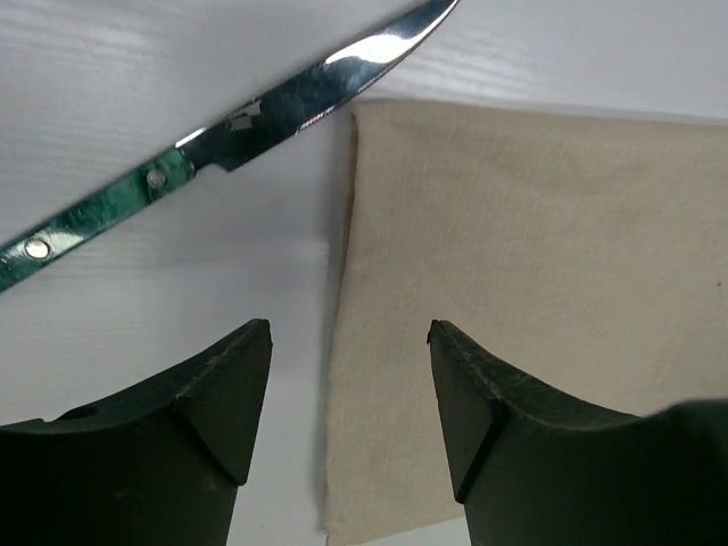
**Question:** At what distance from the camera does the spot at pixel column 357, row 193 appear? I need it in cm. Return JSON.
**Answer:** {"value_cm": 17.8}

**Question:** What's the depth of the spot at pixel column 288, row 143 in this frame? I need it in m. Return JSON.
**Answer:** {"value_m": 0.163}

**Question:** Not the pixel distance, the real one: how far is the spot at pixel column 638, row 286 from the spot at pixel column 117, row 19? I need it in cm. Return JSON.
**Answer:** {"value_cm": 26.4}

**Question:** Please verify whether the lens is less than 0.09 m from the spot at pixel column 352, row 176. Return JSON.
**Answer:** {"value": false}

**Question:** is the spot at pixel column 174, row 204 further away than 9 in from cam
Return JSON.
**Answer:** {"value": false}

